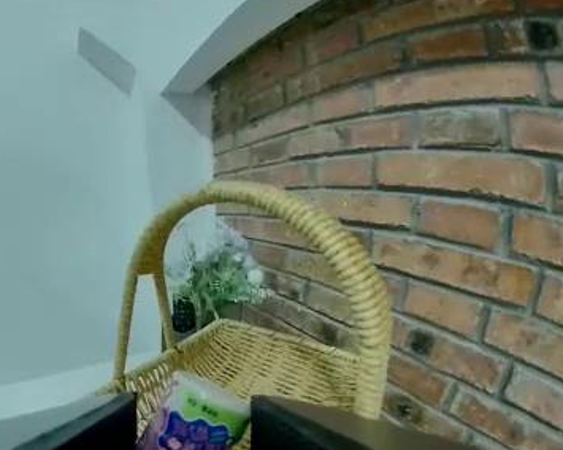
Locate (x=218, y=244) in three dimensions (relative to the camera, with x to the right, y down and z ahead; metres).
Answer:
(-0.104, 0.032, 0.395)

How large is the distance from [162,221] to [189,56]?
0.524 m

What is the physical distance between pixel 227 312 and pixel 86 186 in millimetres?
540

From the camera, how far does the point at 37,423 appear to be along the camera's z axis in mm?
28

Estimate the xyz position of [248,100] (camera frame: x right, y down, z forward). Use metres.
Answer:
(-0.066, -0.304, 0.577)

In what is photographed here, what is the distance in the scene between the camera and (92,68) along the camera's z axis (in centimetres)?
53.2

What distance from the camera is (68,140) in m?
0.496

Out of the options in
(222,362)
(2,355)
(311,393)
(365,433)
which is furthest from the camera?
(2,355)

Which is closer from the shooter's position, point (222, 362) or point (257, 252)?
point (222, 362)

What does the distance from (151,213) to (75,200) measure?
0.740 feet

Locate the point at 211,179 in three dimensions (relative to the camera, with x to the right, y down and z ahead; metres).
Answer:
(-0.202, -0.141, 0.709)

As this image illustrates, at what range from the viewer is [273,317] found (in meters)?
0.555

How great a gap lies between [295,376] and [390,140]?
0.346 meters

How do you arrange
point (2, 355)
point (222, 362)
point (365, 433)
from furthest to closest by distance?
point (2, 355), point (222, 362), point (365, 433)

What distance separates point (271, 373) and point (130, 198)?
637mm

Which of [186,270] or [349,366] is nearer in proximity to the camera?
[349,366]

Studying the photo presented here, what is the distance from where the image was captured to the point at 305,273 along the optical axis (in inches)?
19.38

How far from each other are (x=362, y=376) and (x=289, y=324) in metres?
0.480

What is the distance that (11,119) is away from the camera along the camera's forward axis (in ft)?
1.253

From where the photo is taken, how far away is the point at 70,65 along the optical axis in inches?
19.17

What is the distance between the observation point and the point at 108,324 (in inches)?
21.70

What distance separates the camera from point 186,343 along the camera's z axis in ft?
0.593

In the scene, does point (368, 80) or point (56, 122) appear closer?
point (368, 80)
